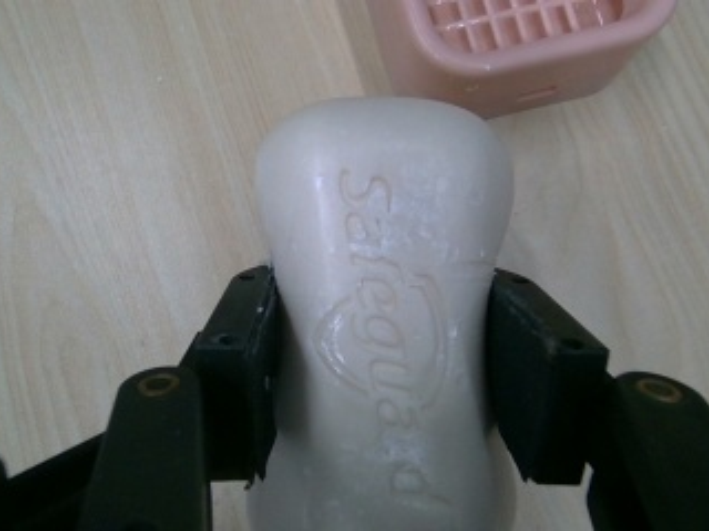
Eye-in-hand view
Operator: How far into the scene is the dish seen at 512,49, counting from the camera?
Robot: 0.146 m
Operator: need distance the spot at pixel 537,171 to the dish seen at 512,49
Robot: 0.047 m
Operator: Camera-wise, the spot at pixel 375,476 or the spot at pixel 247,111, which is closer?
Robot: The spot at pixel 375,476
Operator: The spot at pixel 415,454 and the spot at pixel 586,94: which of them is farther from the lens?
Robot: The spot at pixel 586,94
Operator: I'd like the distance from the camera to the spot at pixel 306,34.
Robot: 0.176 m
